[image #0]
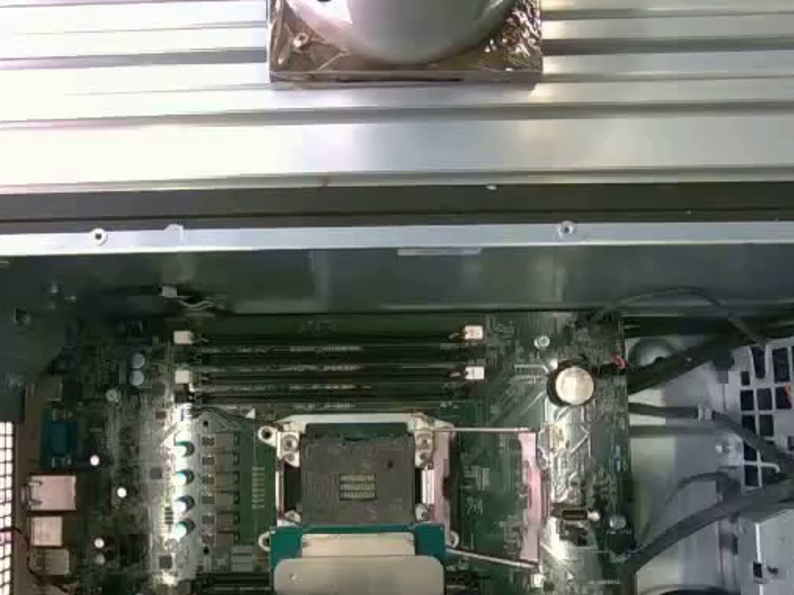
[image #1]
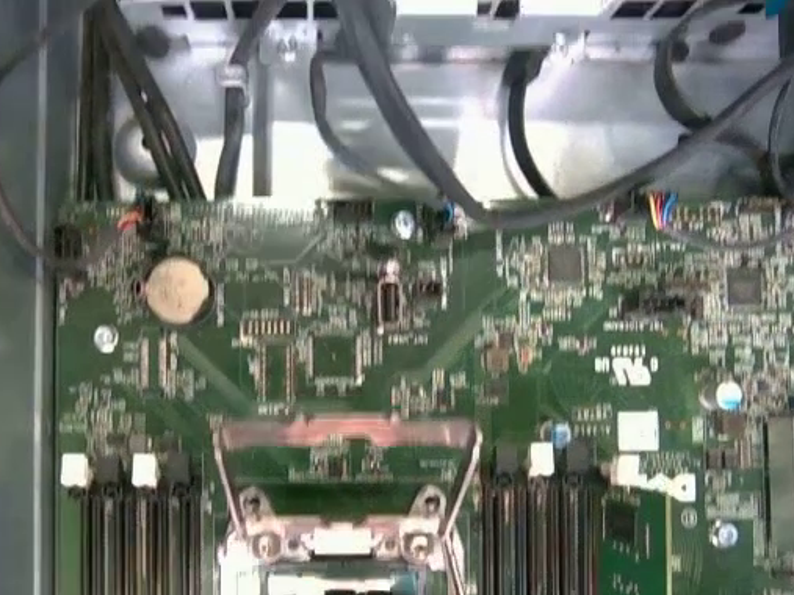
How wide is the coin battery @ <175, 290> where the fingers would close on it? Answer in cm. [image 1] roughly 2 cm
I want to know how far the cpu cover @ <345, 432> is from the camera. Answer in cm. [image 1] 19 cm or so.
